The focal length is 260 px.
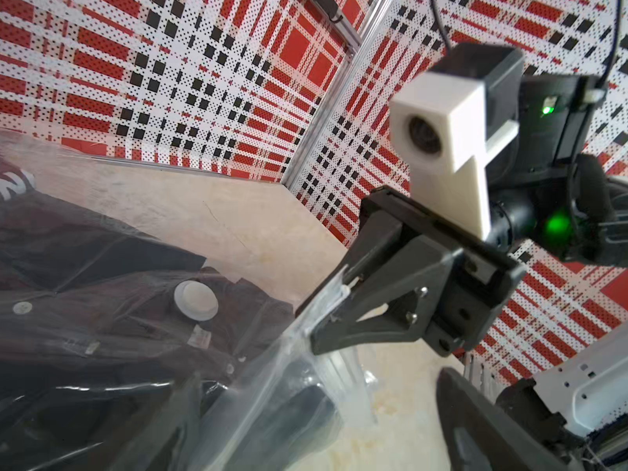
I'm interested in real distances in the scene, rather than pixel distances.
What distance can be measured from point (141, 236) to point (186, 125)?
13.73 inches

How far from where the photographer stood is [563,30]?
0.56 m

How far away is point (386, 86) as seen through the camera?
0.76 meters

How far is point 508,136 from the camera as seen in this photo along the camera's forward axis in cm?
12.2

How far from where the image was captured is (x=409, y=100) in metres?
0.11

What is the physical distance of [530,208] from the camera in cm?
19.3

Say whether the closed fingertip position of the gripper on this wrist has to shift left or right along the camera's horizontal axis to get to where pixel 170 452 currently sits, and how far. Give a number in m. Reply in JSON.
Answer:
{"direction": "left", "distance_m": 0.045}

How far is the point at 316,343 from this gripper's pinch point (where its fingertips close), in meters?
0.04

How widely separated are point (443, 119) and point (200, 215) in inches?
19.45

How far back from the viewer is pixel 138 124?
1.770ft

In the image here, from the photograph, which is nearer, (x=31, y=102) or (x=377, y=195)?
(x=377, y=195)

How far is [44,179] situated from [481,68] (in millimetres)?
513

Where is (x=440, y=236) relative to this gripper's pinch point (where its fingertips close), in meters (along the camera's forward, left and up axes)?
(0.053, -0.070, 0.049)

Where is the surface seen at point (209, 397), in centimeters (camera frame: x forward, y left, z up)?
(24.9, 9.7, -14.1)

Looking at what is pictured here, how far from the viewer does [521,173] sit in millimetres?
175

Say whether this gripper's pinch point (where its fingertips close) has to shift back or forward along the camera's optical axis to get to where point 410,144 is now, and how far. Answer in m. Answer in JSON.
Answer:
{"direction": "forward", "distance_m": 0.028}

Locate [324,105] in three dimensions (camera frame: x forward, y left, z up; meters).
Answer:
(0.837, -0.035, 0.386)

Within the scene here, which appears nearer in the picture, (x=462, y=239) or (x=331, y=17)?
(x=462, y=239)

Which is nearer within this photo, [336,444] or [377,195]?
[377,195]

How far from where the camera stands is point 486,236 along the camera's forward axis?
150mm

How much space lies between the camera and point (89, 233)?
317 mm

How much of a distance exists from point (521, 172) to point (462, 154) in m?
0.10

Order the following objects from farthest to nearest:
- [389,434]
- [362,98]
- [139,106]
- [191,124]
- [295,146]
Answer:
[295,146], [362,98], [191,124], [139,106], [389,434]

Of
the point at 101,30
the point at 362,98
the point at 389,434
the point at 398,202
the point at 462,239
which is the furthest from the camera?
the point at 362,98

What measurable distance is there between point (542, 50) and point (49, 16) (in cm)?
90.7

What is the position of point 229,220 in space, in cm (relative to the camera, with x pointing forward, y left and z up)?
(55.5, 17.6, 2.9)

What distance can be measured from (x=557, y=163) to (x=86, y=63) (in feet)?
2.04
